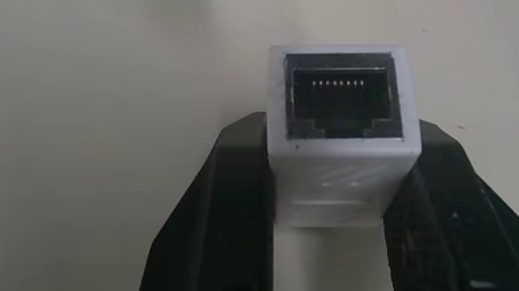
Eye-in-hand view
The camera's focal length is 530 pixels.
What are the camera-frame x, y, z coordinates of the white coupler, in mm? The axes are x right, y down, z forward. 8, 9, 72
